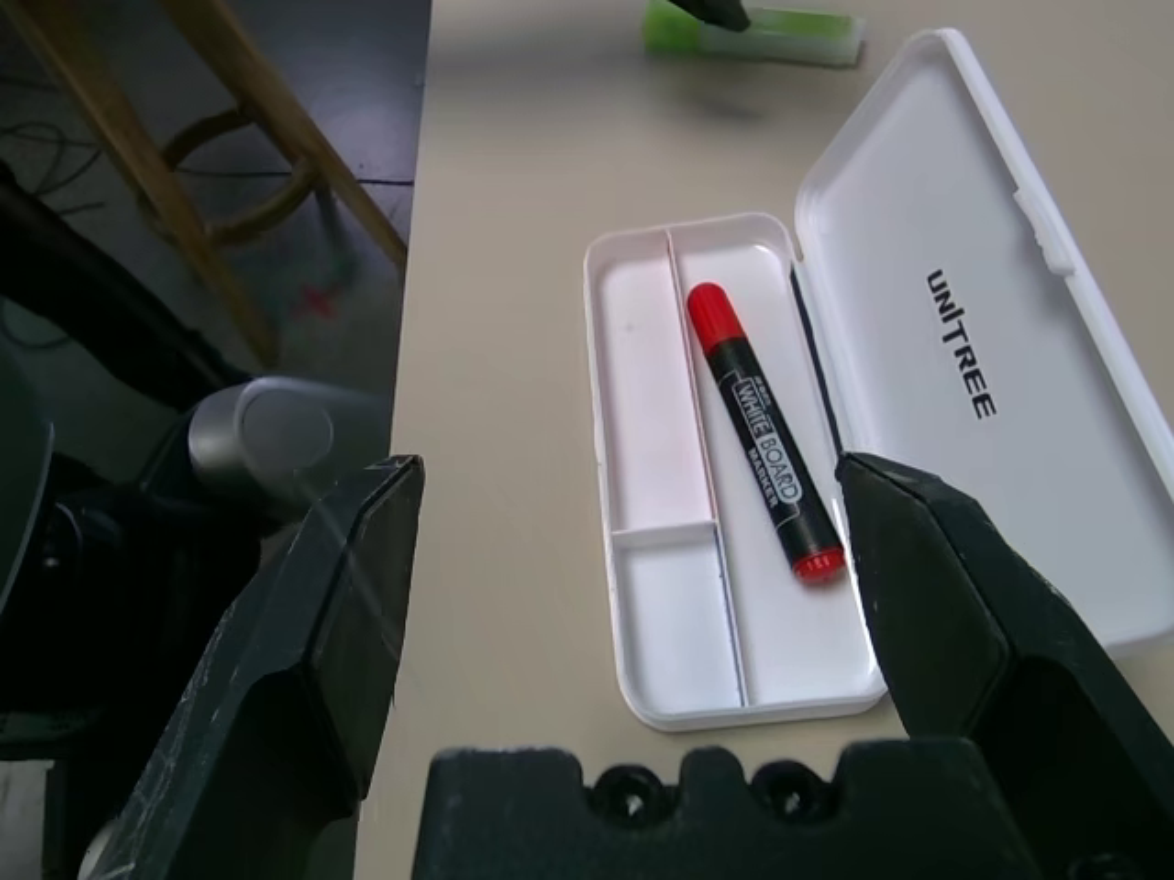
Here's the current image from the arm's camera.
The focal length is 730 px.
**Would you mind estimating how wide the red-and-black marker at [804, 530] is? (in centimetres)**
1.6 centimetres

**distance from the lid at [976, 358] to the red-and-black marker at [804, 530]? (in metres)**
0.073 metres

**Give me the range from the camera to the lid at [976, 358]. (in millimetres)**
211 millimetres

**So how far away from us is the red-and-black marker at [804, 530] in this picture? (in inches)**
9.3 inches

